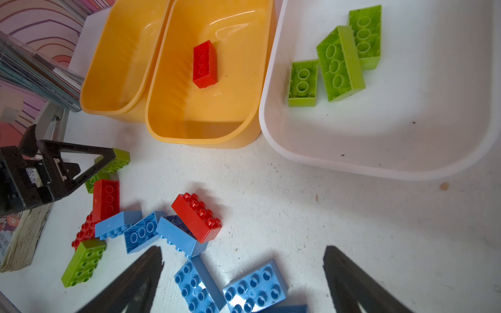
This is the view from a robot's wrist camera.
Q: Suppose the lime green lego at pixel x=87, y=256 and a cup placed at the exact middle of the image trade positions. Which way does the cup travel, right or left?
[1] left
[2] right
A: [1] left
Q: Were the green brick at pixel x=301, y=90 moved across to the gripper's other side, would it appear left of the gripper in the image?
[1] no
[2] yes
A: [2] yes
Q: Does nudging the lime green lego at pixel x=87, y=256 on its left side, as the camera sees it, move it farther or closer, relative to the green brick at pixel x=301, y=90?
[1] farther
[2] closer
A: [2] closer
Q: In normalised coordinates running from -1 at the left edge to +1 at the right edge, is the white container at pixel x=435, y=76's horizontal coordinate negative or positive?
[1] positive
[2] negative
A: [1] positive
